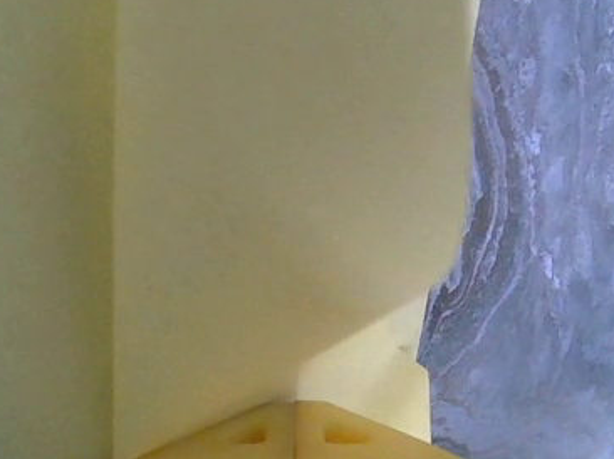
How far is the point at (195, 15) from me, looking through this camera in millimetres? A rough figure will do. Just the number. 61
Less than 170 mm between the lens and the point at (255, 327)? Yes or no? yes
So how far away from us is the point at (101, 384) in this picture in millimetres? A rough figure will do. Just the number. 71
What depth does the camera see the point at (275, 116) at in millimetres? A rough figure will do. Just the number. 69
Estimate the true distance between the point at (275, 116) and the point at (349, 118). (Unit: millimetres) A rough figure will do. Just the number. 12
